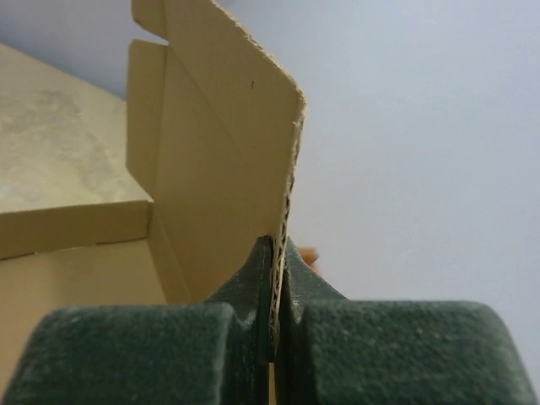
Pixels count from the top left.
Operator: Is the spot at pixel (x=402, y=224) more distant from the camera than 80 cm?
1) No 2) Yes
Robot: 1) No
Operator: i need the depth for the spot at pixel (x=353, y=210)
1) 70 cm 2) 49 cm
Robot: 2) 49 cm
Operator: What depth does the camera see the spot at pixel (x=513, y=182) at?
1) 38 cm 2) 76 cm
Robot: 1) 38 cm
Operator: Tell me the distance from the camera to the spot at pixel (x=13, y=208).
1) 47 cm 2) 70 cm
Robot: 1) 47 cm
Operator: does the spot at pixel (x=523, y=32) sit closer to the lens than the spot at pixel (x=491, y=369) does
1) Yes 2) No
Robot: 2) No
